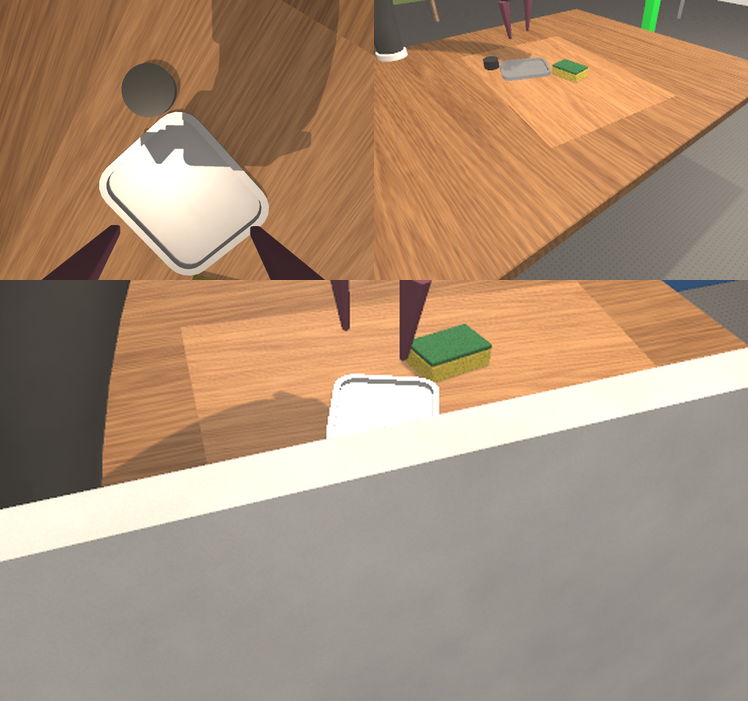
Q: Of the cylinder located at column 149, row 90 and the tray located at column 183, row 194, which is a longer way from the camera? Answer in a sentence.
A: Of the pair the cylinder located at column 149, row 90 and the tray located at column 183, row 194, the one farther out is the tray.
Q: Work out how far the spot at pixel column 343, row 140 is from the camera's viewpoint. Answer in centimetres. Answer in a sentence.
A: The range from the camera to the spot at pixel column 343, row 140 is 24.7 centimeters.
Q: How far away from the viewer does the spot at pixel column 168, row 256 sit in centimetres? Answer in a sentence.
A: In camera coordinates, the spot at pixel column 168, row 256 has a depth of 26.1 centimeters.
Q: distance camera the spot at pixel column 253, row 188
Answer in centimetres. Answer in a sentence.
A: The z-distance from the camera to the spot at pixel column 253, row 188 is 24.7 centimeters.
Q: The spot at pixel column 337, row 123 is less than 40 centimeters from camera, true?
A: yes
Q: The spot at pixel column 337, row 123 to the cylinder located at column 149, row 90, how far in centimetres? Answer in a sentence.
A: The distance separating the spot at pixel column 337, row 123 and the cylinder located at column 149, row 90 is roughly 17.8 centimeters.
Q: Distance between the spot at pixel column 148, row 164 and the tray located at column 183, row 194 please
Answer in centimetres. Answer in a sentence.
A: Going straight from the spot at pixel column 148, row 164 to the tray located at column 183, row 194 covers 4.5 centimeters.
